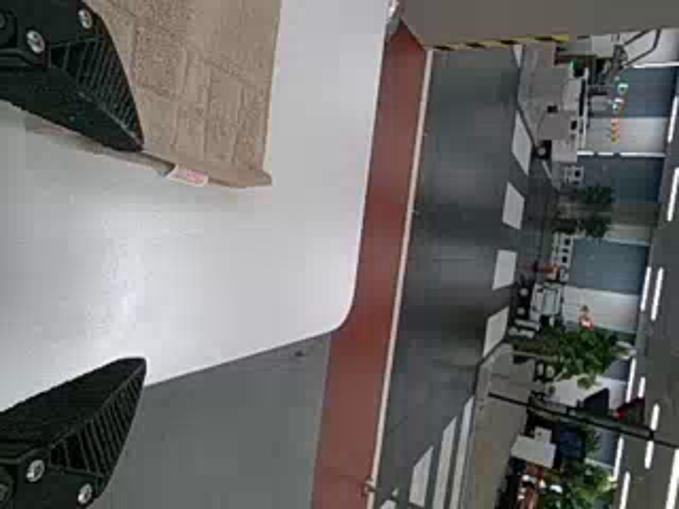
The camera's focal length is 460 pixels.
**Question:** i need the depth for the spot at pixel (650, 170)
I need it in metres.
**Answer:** about 12.958 m

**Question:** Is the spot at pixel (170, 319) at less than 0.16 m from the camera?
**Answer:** no

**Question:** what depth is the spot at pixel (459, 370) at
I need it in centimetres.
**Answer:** about 511.8 cm

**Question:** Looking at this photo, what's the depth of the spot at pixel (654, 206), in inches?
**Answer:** about 510.1 in

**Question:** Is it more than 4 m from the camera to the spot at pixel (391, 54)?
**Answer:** no

